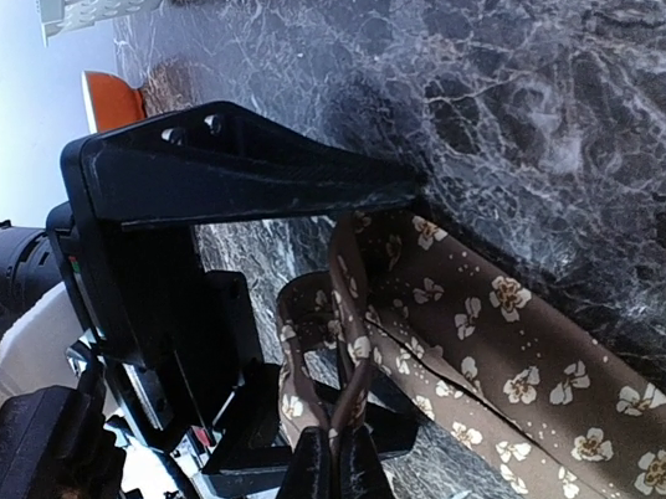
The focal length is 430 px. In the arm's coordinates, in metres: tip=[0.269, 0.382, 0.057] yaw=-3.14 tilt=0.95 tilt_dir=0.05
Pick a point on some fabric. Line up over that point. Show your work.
Fabric: at (585, 438)
Going straight down, the gripper lands at: (443, 374)
Gap right in the image ≈ 0.044 m
Gap up in the image ≈ 0.014 m (measured parallel to the ground, though from here the point appears below the landing spot)
Image right, in the arm's axes = (cos(yaw), sin(yaw)) = (cos(-3.14), sin(-3.14)) = (-1.000, -0.002)
Image up, in the arm's axes = (-sin(yaw), cos(yaw)) = (0.002, -1.000)
Move = gap right × image right + gap up × image up = 0.044 × (-1.000, -0.002) + 0.014 × (0.002, -1.000) = (-0.044, -0.014) m
Goal = tip + move = (0.269, 0.382) + (-0.044, -0.014) = (0.225, 0.368) m
Distance to move = √((-0.044)² + (-0.014)²) = 0.046 m
Already lined up (within 0.02 m)? 0.046 ≥ 0.02, so no
